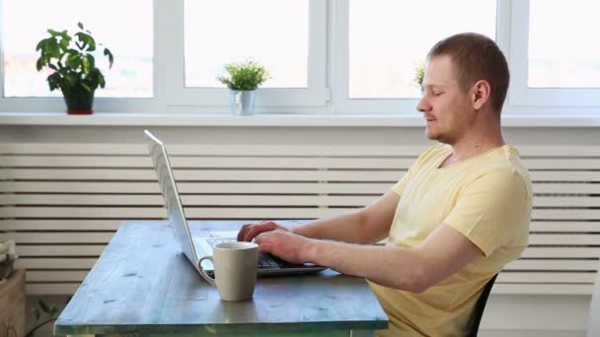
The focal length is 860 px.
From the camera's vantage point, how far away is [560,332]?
136 inches

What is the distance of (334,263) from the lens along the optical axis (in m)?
1.62

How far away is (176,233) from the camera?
1809 millimetres

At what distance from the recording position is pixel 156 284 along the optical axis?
5.13ft

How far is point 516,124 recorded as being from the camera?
328 centimetres

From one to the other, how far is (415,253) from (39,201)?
2.02m

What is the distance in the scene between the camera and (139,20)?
339 centimetres

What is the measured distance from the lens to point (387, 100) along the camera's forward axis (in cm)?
345

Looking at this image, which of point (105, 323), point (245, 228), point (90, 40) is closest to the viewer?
point (105, 323)

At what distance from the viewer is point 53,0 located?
3.36 metres

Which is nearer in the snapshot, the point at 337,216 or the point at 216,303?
the point at 216,303

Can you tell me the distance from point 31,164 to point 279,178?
0.93m

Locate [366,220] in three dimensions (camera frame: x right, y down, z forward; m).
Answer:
(0.17, 0.13, 2.14)

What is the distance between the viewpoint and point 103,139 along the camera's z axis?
11.0 feet

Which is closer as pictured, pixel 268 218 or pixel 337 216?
pixel 337 216

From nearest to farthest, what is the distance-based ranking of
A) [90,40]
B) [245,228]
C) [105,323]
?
[105,323]
[245,228]
[90,40]

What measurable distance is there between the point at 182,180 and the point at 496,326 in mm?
1387

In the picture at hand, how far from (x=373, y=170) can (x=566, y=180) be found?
74 cm

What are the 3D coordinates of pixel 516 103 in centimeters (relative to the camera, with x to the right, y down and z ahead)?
(87, -26, 346)

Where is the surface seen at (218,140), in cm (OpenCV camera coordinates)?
(-32, -11, 337)

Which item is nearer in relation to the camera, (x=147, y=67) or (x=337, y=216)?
(x=337, y=216)

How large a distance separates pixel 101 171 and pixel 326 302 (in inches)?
77.4

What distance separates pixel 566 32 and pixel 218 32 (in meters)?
1.39
